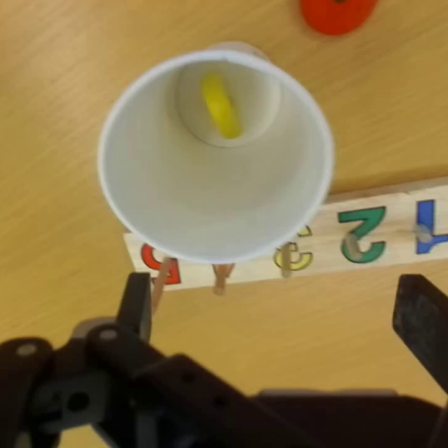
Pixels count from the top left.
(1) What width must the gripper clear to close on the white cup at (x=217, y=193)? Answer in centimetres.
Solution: ~8.5 centimetres
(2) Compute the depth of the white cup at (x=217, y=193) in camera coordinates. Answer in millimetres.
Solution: ~229 millimetres
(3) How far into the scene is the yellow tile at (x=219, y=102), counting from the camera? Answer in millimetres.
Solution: ~245 millimetres
